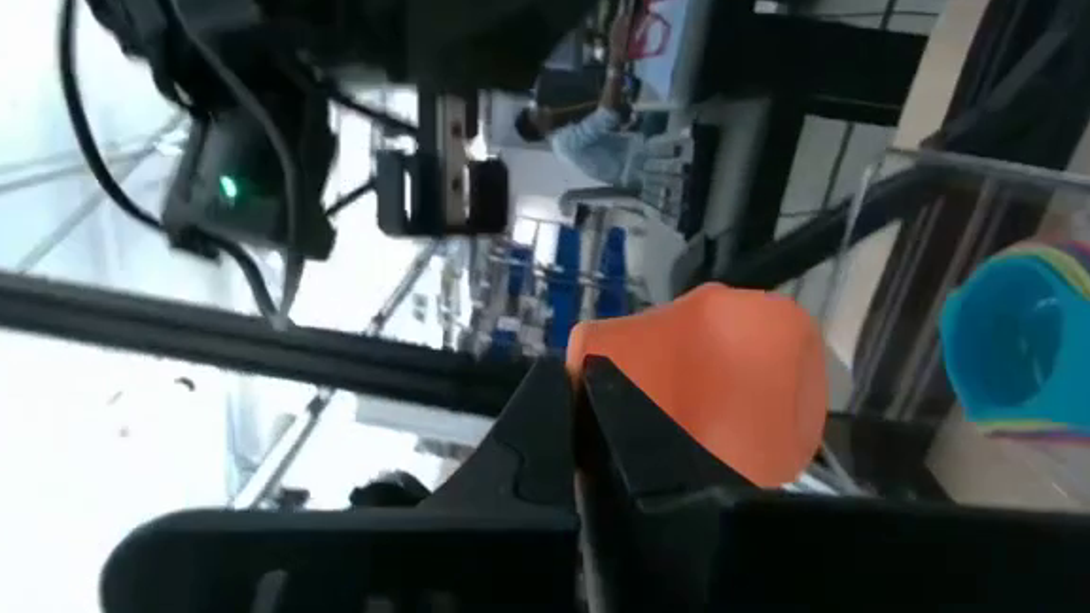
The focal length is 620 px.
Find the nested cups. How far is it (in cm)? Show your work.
Pixel: (1022, 343)
Opposite edges: (1018, 245), (1018, 436)
Size in the image = 436 - 245 = 191 px
Actual size: about 8.0 cm
Depth = focal length * actual size / size in the image = 620 * 8.0 / 191 = 26.0 cm
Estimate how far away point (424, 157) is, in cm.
22.8
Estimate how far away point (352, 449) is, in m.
3.482
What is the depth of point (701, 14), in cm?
67.2
